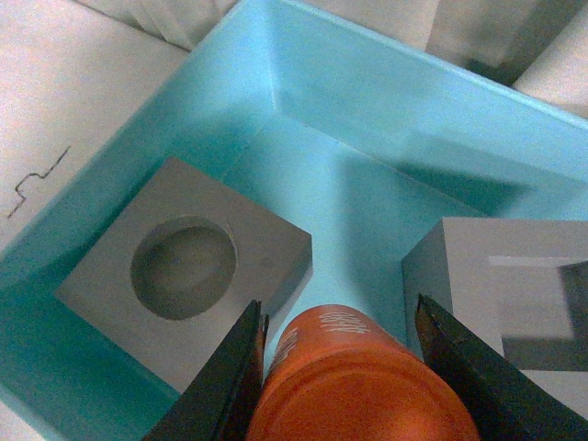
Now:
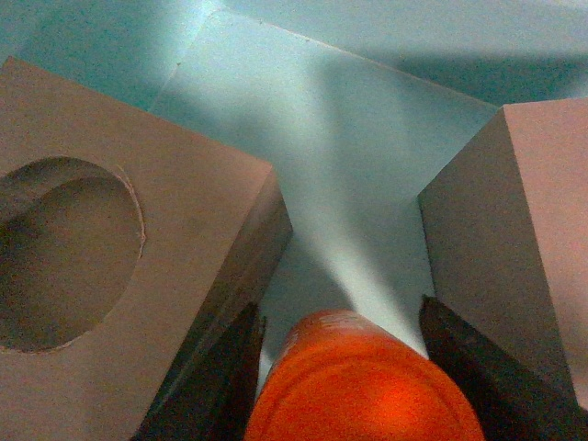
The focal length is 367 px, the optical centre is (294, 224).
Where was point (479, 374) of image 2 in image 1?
on the gripper
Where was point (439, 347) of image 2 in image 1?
on the gripper
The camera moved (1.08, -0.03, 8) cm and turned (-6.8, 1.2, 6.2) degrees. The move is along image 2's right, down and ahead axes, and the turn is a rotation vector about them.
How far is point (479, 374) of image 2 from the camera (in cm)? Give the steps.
In image 1: it moves with the camera, so can't triangulate
Estimated depth ≈ 7.5 cm
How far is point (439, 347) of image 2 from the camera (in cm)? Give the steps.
In image 1: it moves with the camera, so can't triangulate
Estimated depth ≈ 9.3 cm
